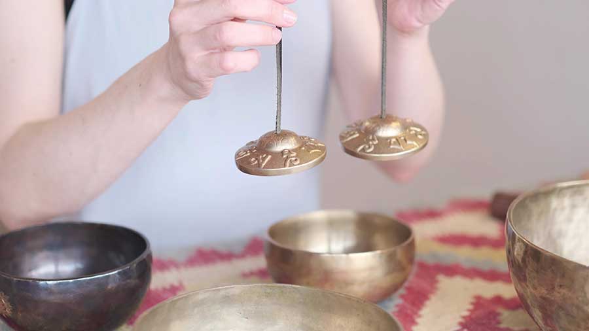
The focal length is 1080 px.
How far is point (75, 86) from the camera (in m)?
1.139
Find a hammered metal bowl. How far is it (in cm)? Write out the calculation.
Pixel: (341, 253)
Edge pixels: (266, 246), (413, 258)
Span in the image = √((413 - 266)² + (258 - 246)²) = 147 px
True span ≈ 11.9 cm
Depth = focal length × true span / span in the image = 1080 × 11.9 / 147 = 87.4 cm
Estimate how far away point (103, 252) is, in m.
0.901
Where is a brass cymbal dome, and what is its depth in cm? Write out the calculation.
Pixel: (280, 154)
Edge pixels: (235, 159), (326, 149)
Span in the image = √((326 - 235)² + (159 - 149)²) = 92 px
True span ≈ 6.5 cm
Depth = focal length × true span / span in the image = 1080 × 6.5 / 92 = 76.3 cm
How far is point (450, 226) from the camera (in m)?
1.081
